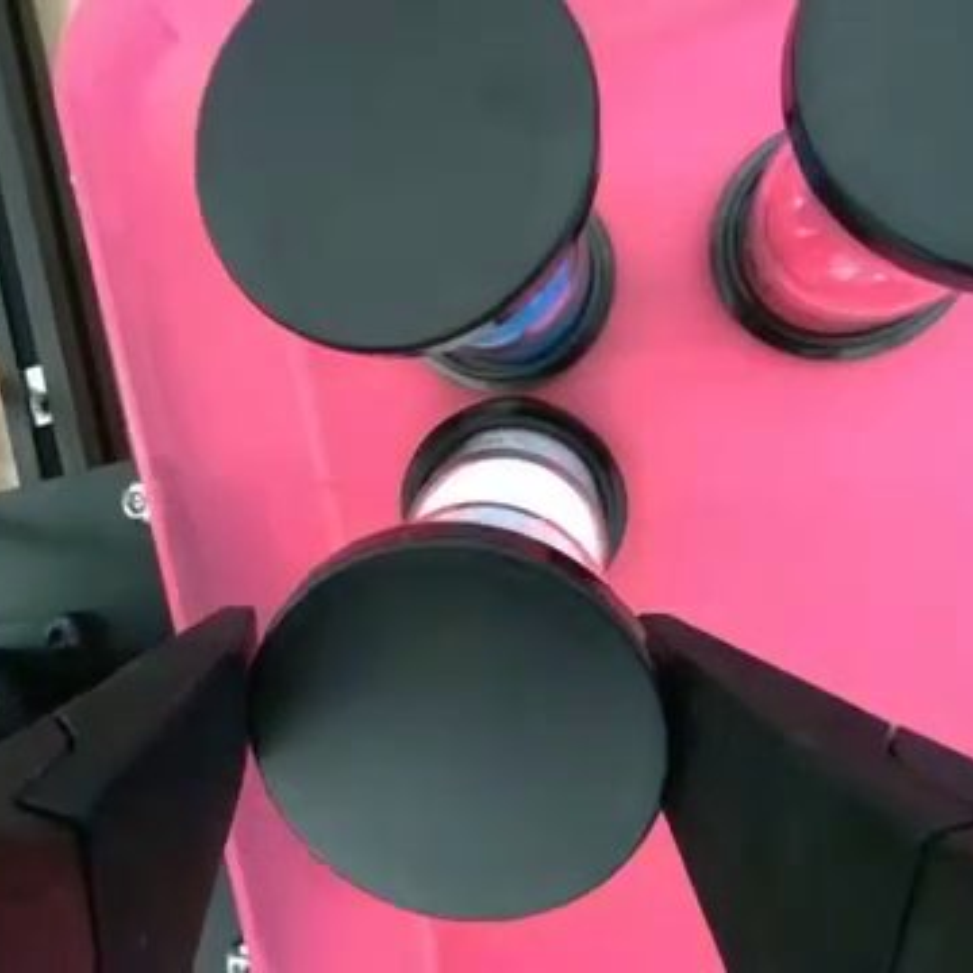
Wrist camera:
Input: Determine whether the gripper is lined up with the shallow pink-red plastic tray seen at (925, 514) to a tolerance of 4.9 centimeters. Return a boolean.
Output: False
